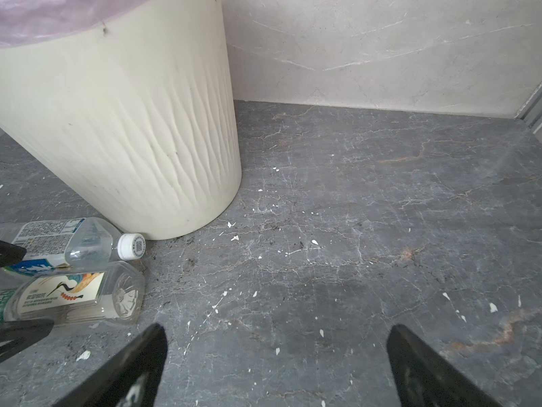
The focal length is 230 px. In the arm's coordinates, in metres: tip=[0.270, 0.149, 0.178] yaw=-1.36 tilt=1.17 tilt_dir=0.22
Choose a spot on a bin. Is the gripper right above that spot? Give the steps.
Bin: pixel (108, 122)
Spot straight below the gripper: (282, 377)
Gap right in the picture ≈ -0.133 m
Gap up in the picture ≈ 0.144 m
Picture right, in the arm's axes = (cos(yaw), sin(yaw)) = (cos(-1.36), sin(-1.36)) = (0.209, -0.978)
Picture up, in the arm's axes = (-sin(yaw), cos(yaw)) = (0.978, 0.209)
Move = gap right · picture right + gap up · picture up = -0.133 · (0.209, -0.978) + 0.144 · (0.978, 0.209) = (0.113, 0.160) m
New position = tip + move = (0.270, 0.149) + (0.113, 0.160) = (0.383, 0.309) m
Distance to move = √(0.113² + 0.160²) = 0.196 m
Lined up (within 0.02 m)? 0.196 ≥ 0.02, so no
